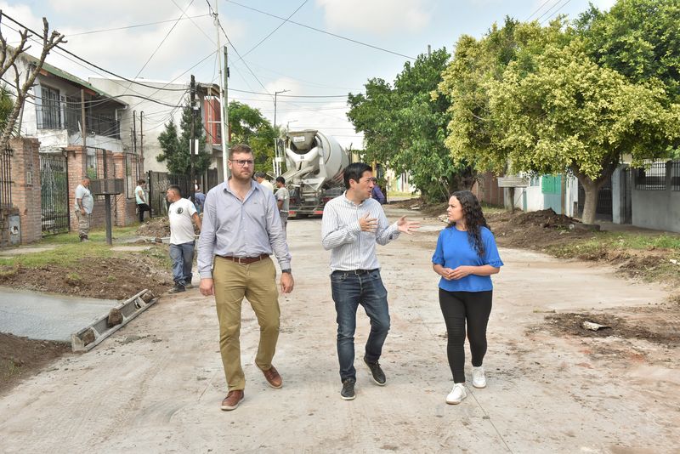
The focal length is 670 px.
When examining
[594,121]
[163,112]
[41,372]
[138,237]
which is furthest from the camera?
[163,112]

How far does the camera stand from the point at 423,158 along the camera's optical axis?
1134 inches

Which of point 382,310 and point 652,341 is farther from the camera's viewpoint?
point 652,341

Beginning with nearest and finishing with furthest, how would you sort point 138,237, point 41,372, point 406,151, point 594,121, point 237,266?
point 237,266, point 41,372, point 594,121, point 138,237, point 406,151

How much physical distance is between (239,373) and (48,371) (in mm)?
2244

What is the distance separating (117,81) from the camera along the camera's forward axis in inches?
1761

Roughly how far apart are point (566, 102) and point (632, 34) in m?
2.15

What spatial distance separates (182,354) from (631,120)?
1204cm

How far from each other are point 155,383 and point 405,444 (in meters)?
2.43

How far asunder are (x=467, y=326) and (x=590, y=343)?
222 centimetres

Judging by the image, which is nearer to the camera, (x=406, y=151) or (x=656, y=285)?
(x=656, y=285)

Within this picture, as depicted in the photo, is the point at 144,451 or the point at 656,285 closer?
the point at 144,451

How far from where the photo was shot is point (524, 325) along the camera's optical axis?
7688 millimetres

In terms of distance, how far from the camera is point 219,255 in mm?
5141

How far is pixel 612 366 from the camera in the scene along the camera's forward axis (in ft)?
19.5

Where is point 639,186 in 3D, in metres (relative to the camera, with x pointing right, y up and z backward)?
(9.22, 1.24, -20.64)

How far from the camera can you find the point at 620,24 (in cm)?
1562

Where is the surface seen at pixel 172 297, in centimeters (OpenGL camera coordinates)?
(-255, -107, -1022)

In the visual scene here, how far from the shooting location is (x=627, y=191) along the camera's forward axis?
2181 centimetres

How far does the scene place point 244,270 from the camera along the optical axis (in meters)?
5.11

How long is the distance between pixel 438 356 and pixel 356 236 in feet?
6.05

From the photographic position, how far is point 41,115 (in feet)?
107

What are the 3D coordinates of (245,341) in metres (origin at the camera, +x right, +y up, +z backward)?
(-0.99, -1.20, -7.04)
